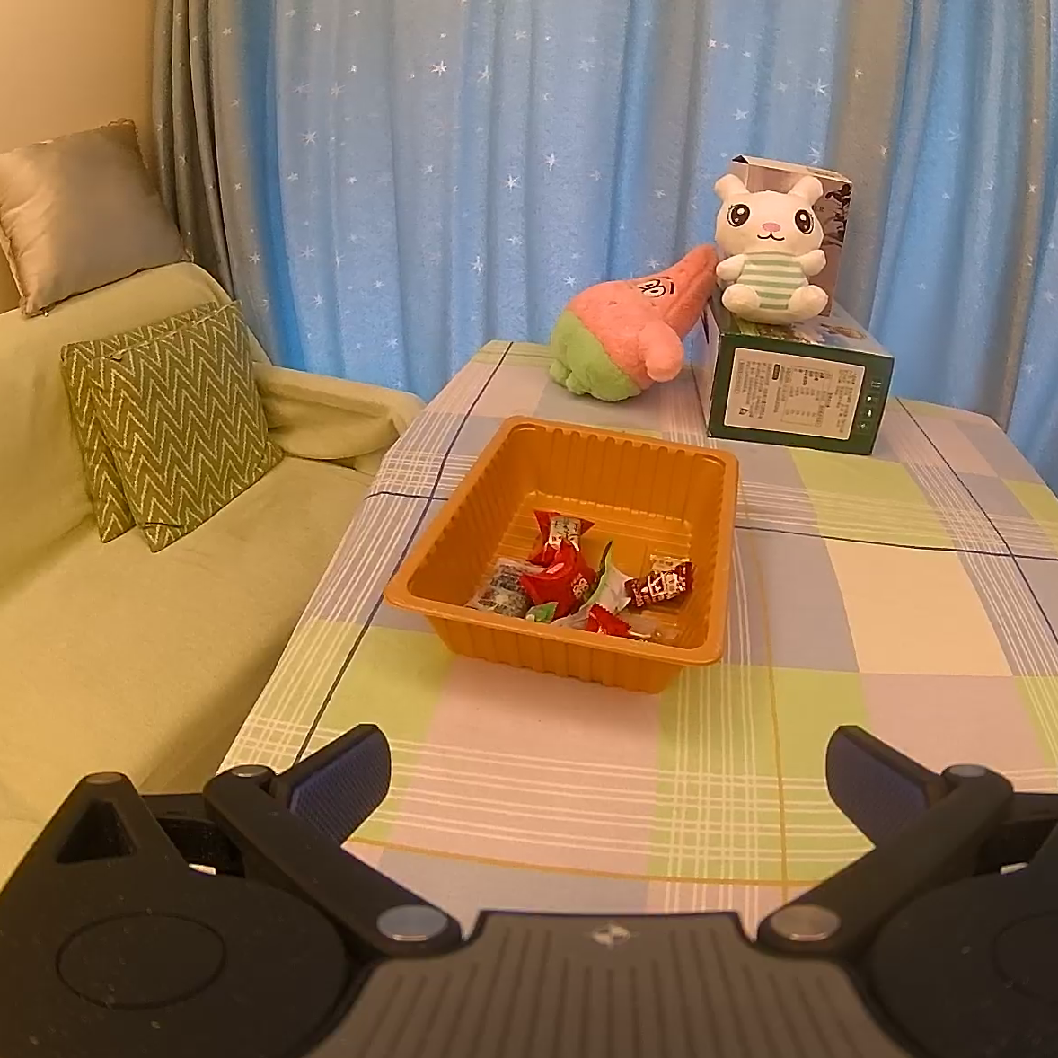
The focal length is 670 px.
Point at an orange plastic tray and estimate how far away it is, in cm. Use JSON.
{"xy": [649, 496], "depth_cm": 62.1}
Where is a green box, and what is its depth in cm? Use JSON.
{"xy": [808, 383], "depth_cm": 71.8}
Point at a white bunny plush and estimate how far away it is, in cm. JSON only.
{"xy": [769, 233], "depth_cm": 66.6}
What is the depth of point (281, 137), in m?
1.07
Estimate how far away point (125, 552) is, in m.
1.02
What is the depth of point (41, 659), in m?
0.79
